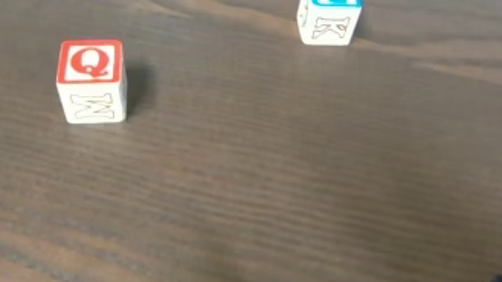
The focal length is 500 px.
how wide would u say the cube at x=90, y=81 is roughly 1.3 in
depth of the cube at x=90, y=81 roughly 9.2 in
